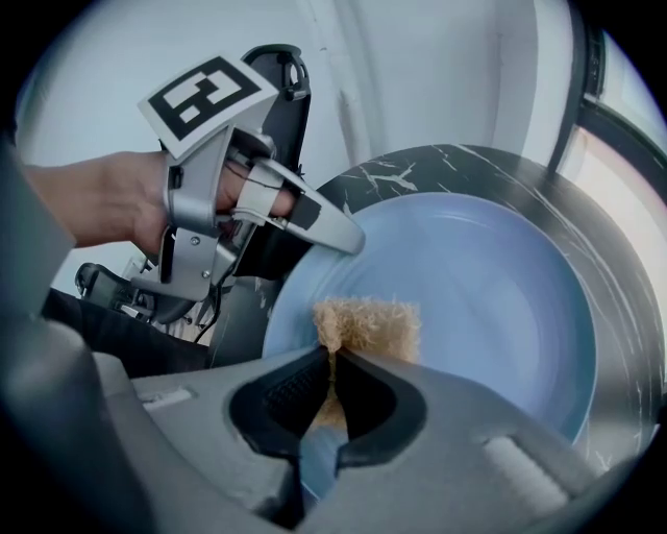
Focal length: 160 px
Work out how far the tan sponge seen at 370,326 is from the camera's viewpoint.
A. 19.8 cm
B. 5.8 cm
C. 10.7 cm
C
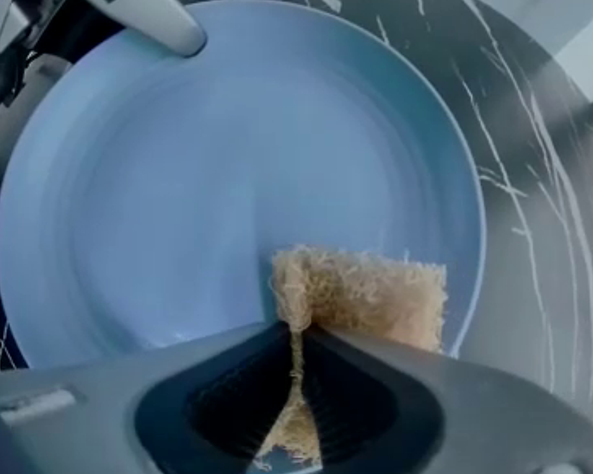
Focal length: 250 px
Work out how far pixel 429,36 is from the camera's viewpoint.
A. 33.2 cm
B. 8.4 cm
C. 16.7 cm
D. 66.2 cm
C
